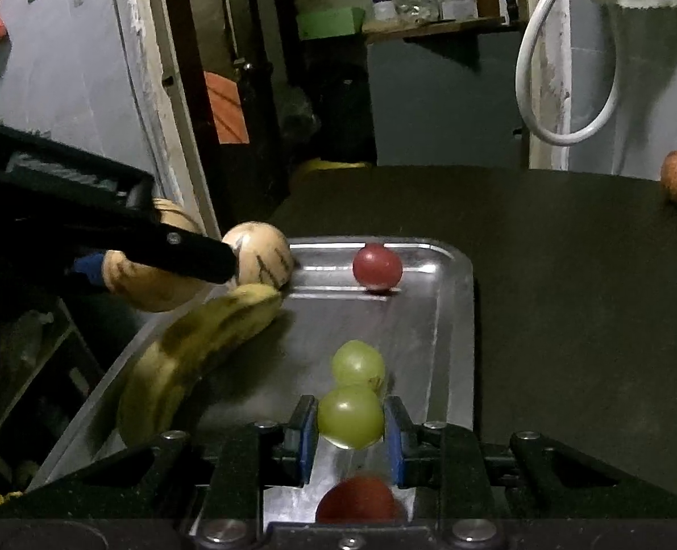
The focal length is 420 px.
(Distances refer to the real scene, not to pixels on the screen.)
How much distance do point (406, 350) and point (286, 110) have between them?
1461 millimetres

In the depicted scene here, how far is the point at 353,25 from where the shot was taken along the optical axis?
159.5cm

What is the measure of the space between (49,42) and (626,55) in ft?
3.673

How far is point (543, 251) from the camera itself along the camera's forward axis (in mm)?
299

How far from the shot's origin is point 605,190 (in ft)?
1.258

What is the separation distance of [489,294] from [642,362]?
11.0 centimetres

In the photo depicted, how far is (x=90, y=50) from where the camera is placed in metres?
0.699

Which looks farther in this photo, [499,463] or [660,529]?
[499,463]

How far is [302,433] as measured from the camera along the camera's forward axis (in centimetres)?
10.7

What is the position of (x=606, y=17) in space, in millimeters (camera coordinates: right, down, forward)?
(420, -423, 488)

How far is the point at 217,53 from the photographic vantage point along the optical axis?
1.373 m

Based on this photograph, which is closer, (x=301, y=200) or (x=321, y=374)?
(x=321, y=374)

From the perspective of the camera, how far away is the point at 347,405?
0.447 feet

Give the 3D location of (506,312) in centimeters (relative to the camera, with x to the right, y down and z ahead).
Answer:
(10.3, 2.2, 24.8)

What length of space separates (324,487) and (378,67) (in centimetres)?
102.6

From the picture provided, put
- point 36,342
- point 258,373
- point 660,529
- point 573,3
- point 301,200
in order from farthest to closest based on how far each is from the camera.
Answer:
1. point 36,342
2. point 573,3
3. point 301,200
4. point 258,373
5. point 660,529

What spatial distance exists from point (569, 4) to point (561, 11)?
0.020 meters

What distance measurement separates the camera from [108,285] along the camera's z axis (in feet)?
0.610

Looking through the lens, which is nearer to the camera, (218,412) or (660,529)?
(660,529)

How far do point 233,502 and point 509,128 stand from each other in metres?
1.133

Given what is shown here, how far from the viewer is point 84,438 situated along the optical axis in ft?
0.623

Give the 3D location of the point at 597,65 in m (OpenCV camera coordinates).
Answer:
(0.415, -0.352, 0.541)

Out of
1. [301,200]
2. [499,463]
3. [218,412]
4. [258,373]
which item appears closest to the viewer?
[499,463]
